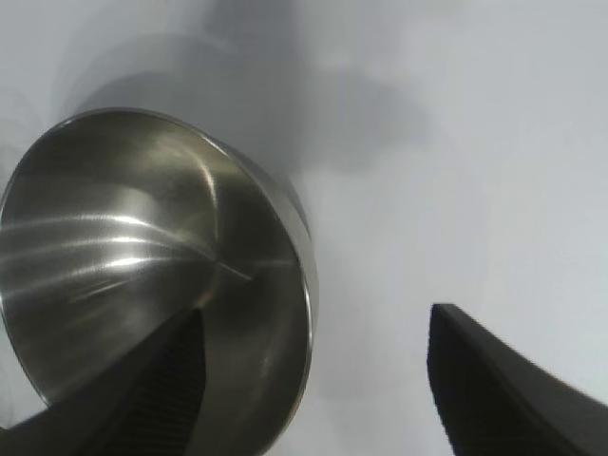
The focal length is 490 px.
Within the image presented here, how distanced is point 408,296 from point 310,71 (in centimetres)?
15.3

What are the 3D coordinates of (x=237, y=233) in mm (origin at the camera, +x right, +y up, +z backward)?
(-47, -11, -328)

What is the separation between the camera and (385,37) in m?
0.290

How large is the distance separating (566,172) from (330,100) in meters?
0.140

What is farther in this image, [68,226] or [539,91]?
[68,226]

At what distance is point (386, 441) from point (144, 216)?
219 millimetres

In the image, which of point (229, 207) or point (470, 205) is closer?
point (470, 205)

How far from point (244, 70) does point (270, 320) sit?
0.541 feet

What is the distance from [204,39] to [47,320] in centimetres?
20.6

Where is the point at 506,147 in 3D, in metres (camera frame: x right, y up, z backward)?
(0.112, 0.039, -0.276)

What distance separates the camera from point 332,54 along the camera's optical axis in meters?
0.300

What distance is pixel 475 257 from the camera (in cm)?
28.7

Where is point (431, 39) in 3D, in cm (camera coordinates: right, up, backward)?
(7.2, 10.2, -28.2)

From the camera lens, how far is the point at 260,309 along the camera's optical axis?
0.327 m

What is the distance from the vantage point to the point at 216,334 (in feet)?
1.102

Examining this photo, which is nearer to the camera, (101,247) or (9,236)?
(9,236)

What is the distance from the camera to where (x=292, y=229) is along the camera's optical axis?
9.32 inches

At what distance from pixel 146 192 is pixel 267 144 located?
90 mm

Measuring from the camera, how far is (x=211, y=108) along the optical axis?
1.071ft

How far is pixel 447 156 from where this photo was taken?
28.6 cm

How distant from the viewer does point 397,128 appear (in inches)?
11.51
